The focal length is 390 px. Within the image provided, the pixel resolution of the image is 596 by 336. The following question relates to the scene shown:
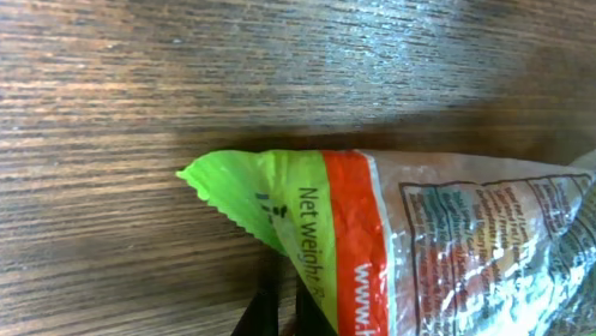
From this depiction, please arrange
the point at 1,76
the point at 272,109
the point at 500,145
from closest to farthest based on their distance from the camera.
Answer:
the point at 1,76
the point at 272,109
the point at 500,145

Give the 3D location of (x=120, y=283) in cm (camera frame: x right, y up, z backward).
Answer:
(-3.5, -2.3, -7.6)

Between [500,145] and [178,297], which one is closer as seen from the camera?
[178,297]

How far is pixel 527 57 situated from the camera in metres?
0.096

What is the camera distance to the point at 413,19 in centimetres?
7.6

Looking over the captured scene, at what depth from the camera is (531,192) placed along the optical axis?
8.8 centimetres

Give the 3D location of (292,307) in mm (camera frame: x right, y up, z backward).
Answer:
(-2, -37, -103)

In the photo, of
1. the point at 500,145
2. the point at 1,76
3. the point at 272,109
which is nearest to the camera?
the point at 1,76

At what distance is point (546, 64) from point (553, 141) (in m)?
0.031

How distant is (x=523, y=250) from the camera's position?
8.2 centimetres

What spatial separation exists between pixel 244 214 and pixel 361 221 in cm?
2.1

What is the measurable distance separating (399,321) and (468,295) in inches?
0.62

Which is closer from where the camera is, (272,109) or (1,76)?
(1,76)

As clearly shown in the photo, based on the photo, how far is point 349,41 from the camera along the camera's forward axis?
72 millimetres

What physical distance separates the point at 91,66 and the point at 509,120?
0.329 ft

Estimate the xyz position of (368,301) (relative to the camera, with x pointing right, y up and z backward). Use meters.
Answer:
(0.013, -0.024, -0.070)

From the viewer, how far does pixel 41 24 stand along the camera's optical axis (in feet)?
0.164

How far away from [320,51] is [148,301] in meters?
0.062

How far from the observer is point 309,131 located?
7.8 cm

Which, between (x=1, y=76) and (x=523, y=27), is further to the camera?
(x=523, y=27)

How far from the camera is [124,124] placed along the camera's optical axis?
0.061m

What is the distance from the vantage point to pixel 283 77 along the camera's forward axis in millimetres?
70

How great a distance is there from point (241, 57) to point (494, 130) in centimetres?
7.5
